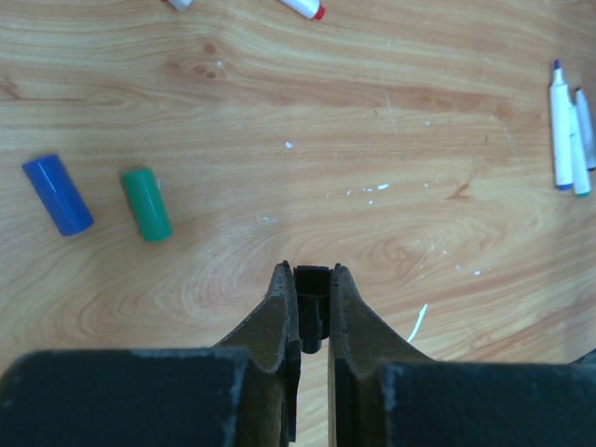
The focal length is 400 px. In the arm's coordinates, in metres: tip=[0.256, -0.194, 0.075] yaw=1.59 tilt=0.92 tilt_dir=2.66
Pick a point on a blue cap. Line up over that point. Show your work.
Blue cap: at (46, 172)
Where the gripper would land: (246, 246)
Gap right in the image ≈ -0.083 m
Gap up in the image ≈ 0.036 m
Image right, in the arm's axes = (cos(yaw), sin(yaw)) = (cos(1.59), sin(1.59)) = (-0.019, 1.000)
Image up, in the arm's axes = (-sin(yaw), cos(yaw)) = (-1.000, -0.019)
Move = gap right × image right + gap up × image up = -0.083 × (-0.019, 1.000) + 0.036 × (-1.000, -0.019) = (-0.034, -0.084) m
New position = tip + move = (0.256, -0.194) + (-0.034, -0.084) = (0.222, -0.278) m
Distance to move = √((-0.034)² + (-0.084)²) = 0.091 m
Lined up before moving (within 0.02 m)? 0.091 ≥ 0.02, so no
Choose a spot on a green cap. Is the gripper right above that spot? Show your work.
Green cap: at (140, 182)
Where the gripper would land: (246, 246)
Gap right in the image ≈ -0.050 m
Gap up in the image ≈ 0.032 m
Image right, in the arm's axes = (cos(yaw), sin(yaw)) = (cos(1.59), sin(1.59)) = (-0.019, 1.000)
Image up, in the arm's axes = (-sin(yaw), cos(yaw)) = (-1.000, -0.019)
Move = gap right × image right + gap up × image up = -0.050 × (-0.019, 1.000) + 0.032 × (-1.000, -0.019) = (-0.031, -0.051) m
New position = tip + move = (0.256, -0.194) + (-0.031, -0.051) = (0.225, -0.245) m
Distance to move = √((-0.031)² + (-0.051)²) = 0.060 m
Lined up (within 0.02 m)? 0.060 ≥ 0.02, so no
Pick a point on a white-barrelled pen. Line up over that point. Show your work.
White-barrelled pen: at (559, 88)
Where the gripper would land: (246, 246)
Gap right in the image ≈ 0.268 m
Gap up in the image ≈ 0.112 m
Image right, in the arm's axes = (cos(yaw), sin(yaw)) = (cos(1.59), sin(1.59)) = (-0.019, 1.000)
Image up, in the arm's axes = (-sin(yaw), cos(yaw)) = (-1.000, -0.019)
Move = gap right × image right + gap up × image up = 0.268 × (-0.019, 1.000) + 0.112 × (-1.000, -0.019) = (-0.117, 0.266) m
New position = tip + move = (0.256, -0.194) + (-0.117, 0.266) = (0.139, 0.072) m
Distance to move = √((-0.117)² + 0.266²) = 0.291 m
Lined up before moving (within 0.02 m)? 0.291 ≥ 0.02, so no
